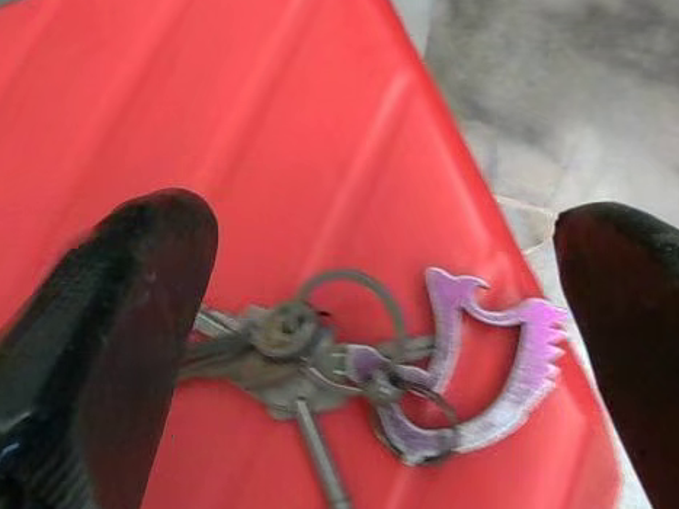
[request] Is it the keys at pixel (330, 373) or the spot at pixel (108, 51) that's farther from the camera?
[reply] The spot at pixel (108, 51).
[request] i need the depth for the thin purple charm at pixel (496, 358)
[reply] 16.0 centimetres.
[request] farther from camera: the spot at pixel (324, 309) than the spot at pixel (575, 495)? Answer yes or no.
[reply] Yes.
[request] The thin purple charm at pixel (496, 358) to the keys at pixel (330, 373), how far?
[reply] 4.6 centimetres.
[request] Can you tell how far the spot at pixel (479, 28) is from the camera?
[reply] 70.7 centimetres.
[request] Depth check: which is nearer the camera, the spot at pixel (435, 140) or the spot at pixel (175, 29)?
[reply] The spot at pixel (435, 140).
